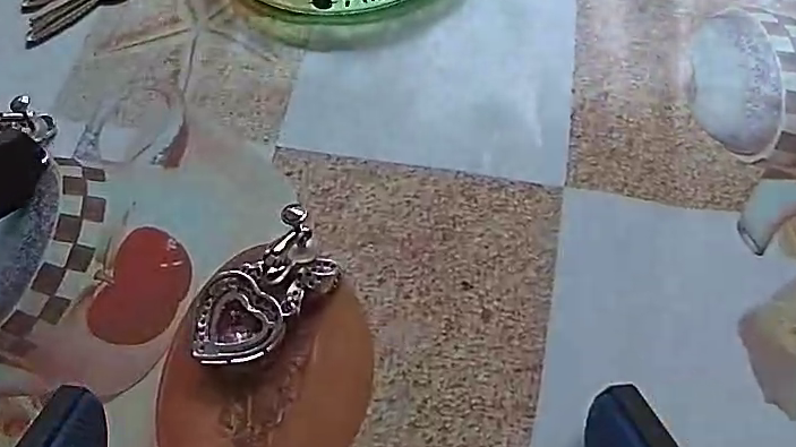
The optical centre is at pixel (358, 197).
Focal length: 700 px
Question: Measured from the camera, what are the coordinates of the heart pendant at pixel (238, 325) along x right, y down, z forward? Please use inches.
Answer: (-0.8, 0.8, 5.1)

